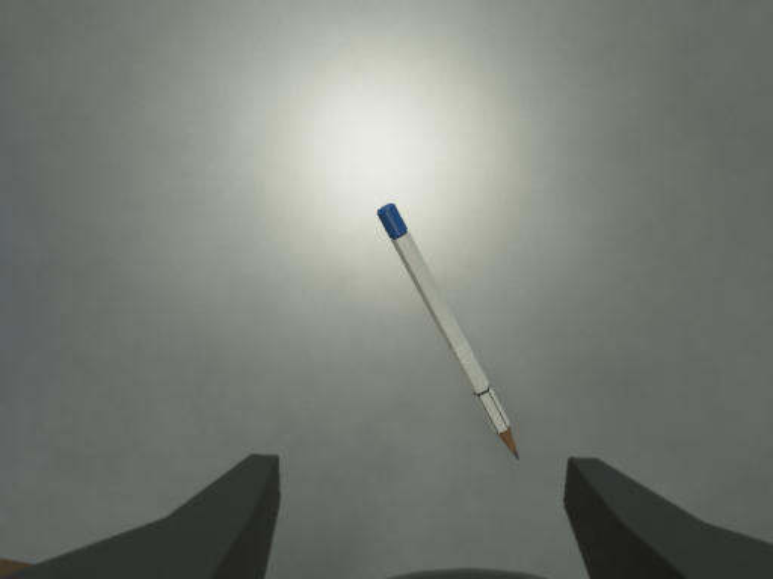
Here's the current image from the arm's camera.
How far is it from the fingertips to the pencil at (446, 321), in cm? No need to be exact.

11 centimetres

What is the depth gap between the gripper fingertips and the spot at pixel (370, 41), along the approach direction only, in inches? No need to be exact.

4 inches

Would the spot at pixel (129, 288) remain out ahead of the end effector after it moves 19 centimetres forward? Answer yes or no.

no

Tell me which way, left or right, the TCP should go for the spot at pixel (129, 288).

left

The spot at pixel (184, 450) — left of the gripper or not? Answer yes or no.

yes

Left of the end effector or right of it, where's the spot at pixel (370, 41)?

left

